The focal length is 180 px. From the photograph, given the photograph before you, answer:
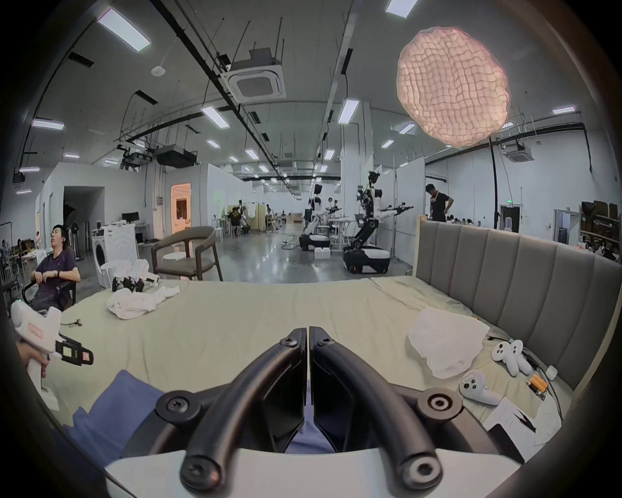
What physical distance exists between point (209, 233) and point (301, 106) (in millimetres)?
6132

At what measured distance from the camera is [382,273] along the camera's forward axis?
259.2cm

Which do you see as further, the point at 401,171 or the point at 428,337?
the point at 401,171

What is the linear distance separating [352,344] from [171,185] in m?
8.491

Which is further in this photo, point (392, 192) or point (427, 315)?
point (392, 192)

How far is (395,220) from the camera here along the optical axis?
3.312 meters

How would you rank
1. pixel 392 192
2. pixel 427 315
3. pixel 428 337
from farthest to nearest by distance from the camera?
pixel 392 192 → pixel 427 315 → pixel 428 337

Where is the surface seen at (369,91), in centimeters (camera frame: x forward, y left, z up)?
(418.5, -183.5, 495.3)

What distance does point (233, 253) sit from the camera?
13.731ft

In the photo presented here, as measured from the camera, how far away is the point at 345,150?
18.254ft

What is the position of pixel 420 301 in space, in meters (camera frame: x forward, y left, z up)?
(0.723, -0.496, -0.237)

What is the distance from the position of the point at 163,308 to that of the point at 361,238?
254.0cm

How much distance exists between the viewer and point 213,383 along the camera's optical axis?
1.060 ft

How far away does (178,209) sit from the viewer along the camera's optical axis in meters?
6.202

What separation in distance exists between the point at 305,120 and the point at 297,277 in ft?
20.647

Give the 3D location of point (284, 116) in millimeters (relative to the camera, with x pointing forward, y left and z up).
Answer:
(5760, 1022, 5016)

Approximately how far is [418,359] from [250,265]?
3187 millimetres

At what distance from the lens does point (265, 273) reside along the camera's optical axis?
2.823 m

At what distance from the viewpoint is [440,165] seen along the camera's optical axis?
21.519 feet

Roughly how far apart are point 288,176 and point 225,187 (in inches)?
108.73

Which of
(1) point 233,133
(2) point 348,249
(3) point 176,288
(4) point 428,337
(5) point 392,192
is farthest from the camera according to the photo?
(1) point 233,133

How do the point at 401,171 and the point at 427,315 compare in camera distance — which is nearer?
the point at 427,315

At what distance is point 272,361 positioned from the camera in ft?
0.229
